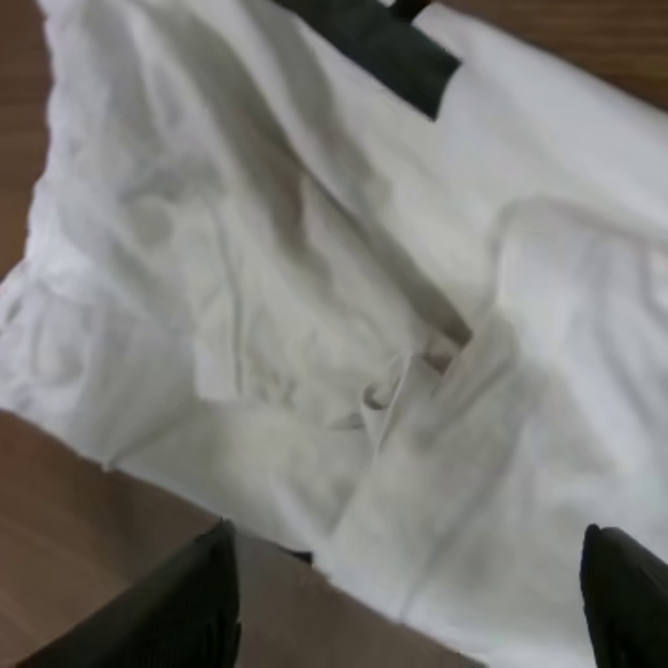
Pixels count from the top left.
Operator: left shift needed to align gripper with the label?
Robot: Yes
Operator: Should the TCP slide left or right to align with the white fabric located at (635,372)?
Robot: Right
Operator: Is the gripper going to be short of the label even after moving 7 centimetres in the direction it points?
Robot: Yes
